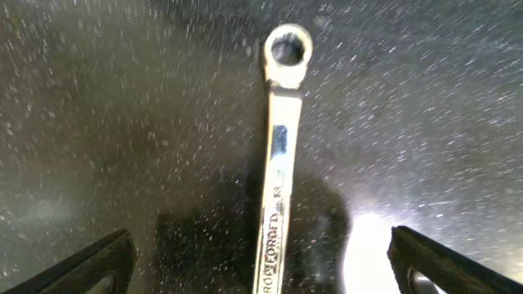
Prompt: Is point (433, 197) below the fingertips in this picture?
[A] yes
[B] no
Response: B

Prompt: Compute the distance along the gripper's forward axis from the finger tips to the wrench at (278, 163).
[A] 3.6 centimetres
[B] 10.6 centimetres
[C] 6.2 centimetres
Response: A

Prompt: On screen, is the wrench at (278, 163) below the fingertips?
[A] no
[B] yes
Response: A

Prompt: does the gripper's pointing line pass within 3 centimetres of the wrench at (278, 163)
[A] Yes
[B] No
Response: A

